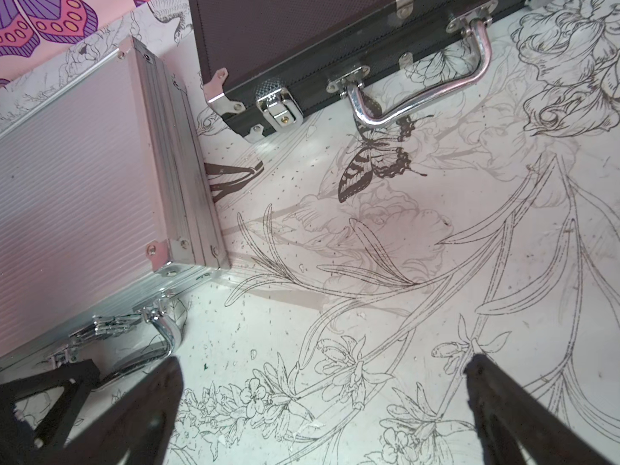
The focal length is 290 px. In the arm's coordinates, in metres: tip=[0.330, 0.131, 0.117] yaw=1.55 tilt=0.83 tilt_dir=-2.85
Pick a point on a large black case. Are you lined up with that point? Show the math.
Large black case: pixel (298, 21)
Where the gripper would land if it went straight down: (375, 342)
Offset right in the picture ≈ -0.036 m
Offset up in the picture ≈ 0.203 m
Picture right, in the arm's axes = (cos(yaw), sin(yaw)) = (cos(1.55), sin(1.55)) = (0.021, 1.000)
Picture up, in the arm's axes = (-sin(yaw), cos(yaw)) = (-1.000, 0.021)
Move = offset right × picture right + offset up × picture up = -0.036 × (0.021, 1.000) + 0.203 × (-1.000, 0.021) = (-0.204, -0.032) m
New position = tip + move = (0.330, 0.131) + (-0.204, -0.032) = (0.126, 0.099) m
Length of the move = √((-0.204)² + (-0.032)²) = 0.206 m
Lined up (within 0.02 m)? 0.206 ≥ 0.02, so no
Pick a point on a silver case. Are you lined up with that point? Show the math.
Silver case: pixel (90, 185)
Where the gripper would land if it went straight down: (375, 342)
Offset right in the picture ≈ -0.225 m
Offset up in the picture ≈ 0.110 m
Picture right, in the arm's axes = (cos(yaw), sin(yaw)) = (cos(1.55), sin(1.55)) = (0.021, 1.000)
Picture up, in the arm's axes = (-sin(yaw), cos(yaw)) = (-1.000, 0.021)
Move = offset right × picture right + offset up × picture up = -0.225 × (0.021, 1.000) + 0.110 × (-1.000, 0.021) = (-0.115, -0.223) m
New position = tip + move = (0.330, 0.131) + (-0.115, -0.223) = (0.215, -0.092) m
Length of the move = √((-0.115)² + (-0.223)²) = 0.251 m
Lined up (within 0.02 m)? 0.251 ≥ 0.02, so no
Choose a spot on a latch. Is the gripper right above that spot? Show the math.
Latch: pixel (278, 106)
Where the gripper would land if it went straight down: (375, 342)
Offset right in the picture ≈ -0.060 m
Offset up in the picture ≈ 0.157 m
Picture right, in the arm's axes = (cos(yaw), sin(yaw)) = (cos(1.55), sin(1.55)) = (0.021, 1.000)
Picture up, in the arm's axes = (-sin(yaw), cos(yaw)) = (-1.000, 0.021)
Move = offset right × picture right + offset up × picture up = -0.060 × (0.021, 1.000) + 0.157 × (-1.000, 0.021) = (-0.158, -0.057) m
New position = tip + move = (0.330, 0.131) + (-0.158, -0.057) = (0.172, 0.074) m
Length of the move = √((-0.158)² + (-0.057)²) = 0.168 m
Lined up (within 0.02 m)? 0.168 ≥ 0.02, so no
